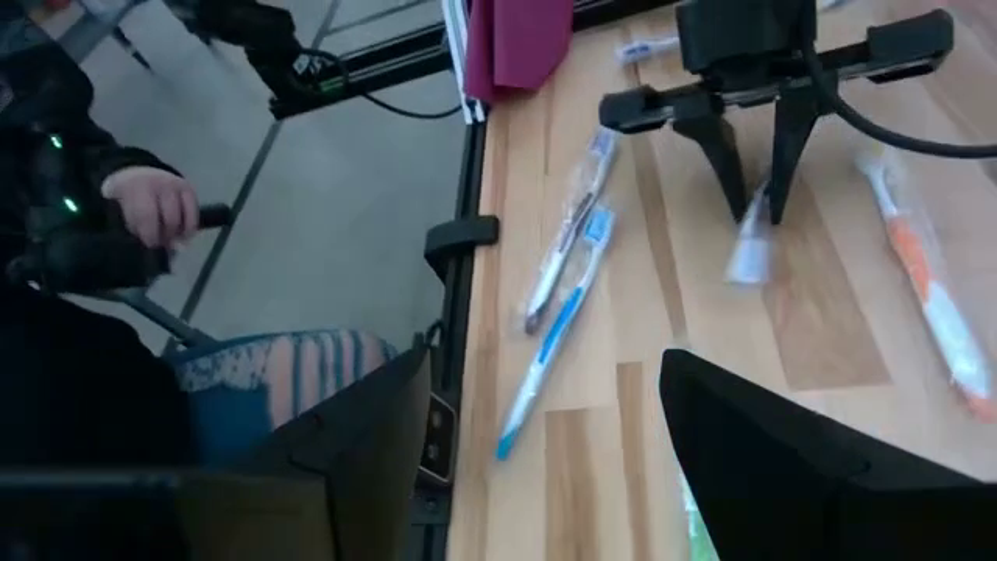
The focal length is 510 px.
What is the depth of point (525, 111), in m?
0.469
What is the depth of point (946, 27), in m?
0.241
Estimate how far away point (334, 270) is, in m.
1.709
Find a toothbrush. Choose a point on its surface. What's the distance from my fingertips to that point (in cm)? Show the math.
Where the fingertips would meet: at (548, 368), depth ≈ 10.9 cm
Toothbrush: at (600, 220), depth ≈ 35.7 cm
Ahead = object depth − fingertip depth = 35.7 − 10.9 = 24.8 cm
Right of the fingertips ≈ 6.1 cm
Down from the fingertips ≈ -6.2 cm
Straight-line distance = √(ahead² + right² + down²) = √(24.8² + 6.1² + (-6.2)²) = 26.3 cm
